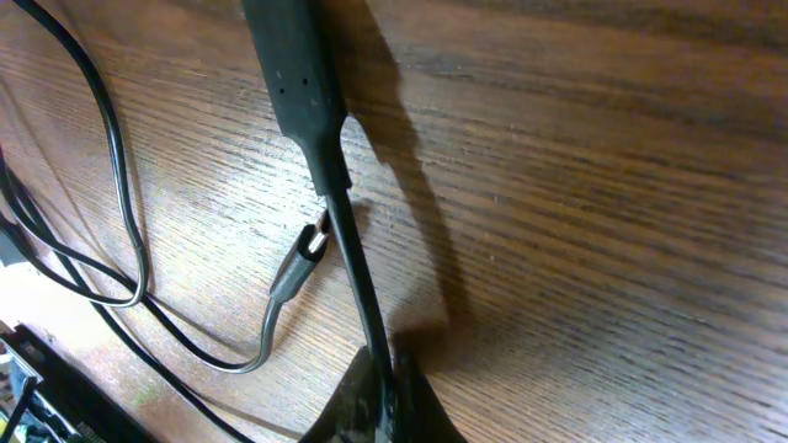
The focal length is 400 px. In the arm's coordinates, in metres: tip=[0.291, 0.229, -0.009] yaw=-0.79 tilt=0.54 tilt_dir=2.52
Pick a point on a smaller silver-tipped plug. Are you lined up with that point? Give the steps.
Smaller silver-tipped plug: pixel (299, 257)
Where the gripper would land: (397, 356)
Gap right in the picture ≈ -0.025 m
Gap up in the picture ≈ 0.023 m
Picture right, in the arm's axes = (cos(yaw), sin(yaw)) = (cos(-0.79), sin(-0.79)) = (0.704, -0.710)
Picture up, in the arm's axes = (-sin(yaw), cos(yaw)) = (0.710, 0.704)
Move = gap right · picture right + gap up · picture up = -0.025 · (0.704, -0.710) + 0.023 · (0.710, 0.704) = (-0.001, 0.034) m
Target = tip + move = (0.291, 0.229) + (-0.001, 0.034) = (0.290, 0.263) m
Length of the move = √((-0.001)² + 0.034²) = 0.034 m
Lined up (within 0.02 m)? 0.034 ≥ 0.02, so no
